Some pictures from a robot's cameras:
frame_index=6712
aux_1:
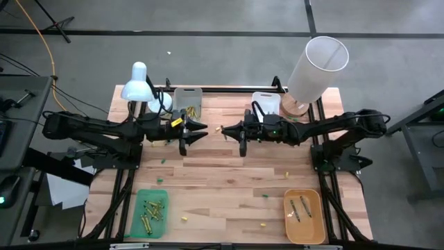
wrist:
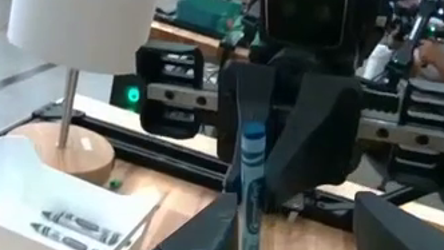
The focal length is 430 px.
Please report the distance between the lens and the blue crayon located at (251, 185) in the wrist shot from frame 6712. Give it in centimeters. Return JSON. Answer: {"result_cm": 16.8}
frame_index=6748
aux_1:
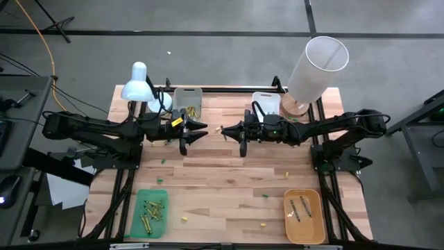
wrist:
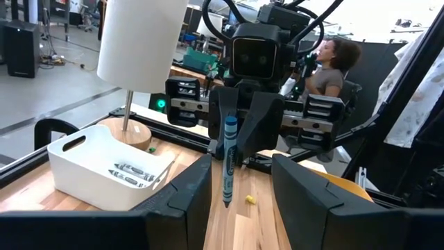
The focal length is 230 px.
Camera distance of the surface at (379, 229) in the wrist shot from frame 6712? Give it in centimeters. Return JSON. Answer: {"result_cm": 8.3}
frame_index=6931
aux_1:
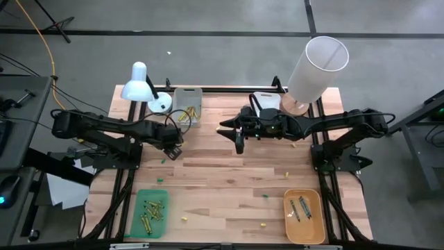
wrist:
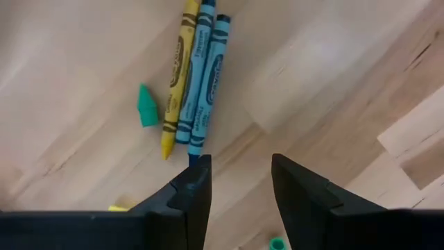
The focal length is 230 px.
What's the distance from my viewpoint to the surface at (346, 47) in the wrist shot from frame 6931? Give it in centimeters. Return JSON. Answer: {"result_cm": 13.0}
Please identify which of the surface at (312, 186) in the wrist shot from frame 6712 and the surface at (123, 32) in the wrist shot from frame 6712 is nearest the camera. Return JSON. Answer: {"result": "surface at (312, 186) in the wrist shot from frame 6712"}
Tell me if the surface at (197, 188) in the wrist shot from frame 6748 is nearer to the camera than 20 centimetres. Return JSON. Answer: {"result": true}
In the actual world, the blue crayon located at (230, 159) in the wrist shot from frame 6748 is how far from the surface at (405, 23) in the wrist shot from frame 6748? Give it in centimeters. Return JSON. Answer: {"result_cm": 488.0}
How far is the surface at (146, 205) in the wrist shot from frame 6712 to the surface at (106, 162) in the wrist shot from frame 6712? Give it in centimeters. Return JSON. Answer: {"result_cm": 17.5}
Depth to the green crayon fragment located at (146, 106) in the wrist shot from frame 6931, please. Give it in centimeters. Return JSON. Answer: {"result_cm": 13.3}
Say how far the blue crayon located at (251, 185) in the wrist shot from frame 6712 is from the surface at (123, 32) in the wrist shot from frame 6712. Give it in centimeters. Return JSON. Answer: {"result_cm": 38.5}
